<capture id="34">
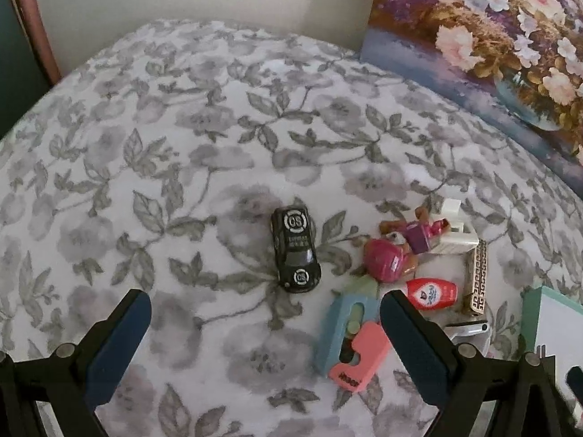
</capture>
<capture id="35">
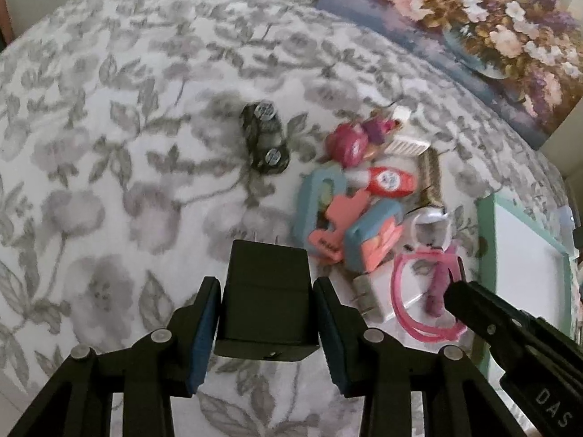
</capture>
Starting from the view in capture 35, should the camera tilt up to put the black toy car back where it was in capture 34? yes
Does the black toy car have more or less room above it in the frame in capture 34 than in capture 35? more
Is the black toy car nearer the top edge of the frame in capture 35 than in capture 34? yes
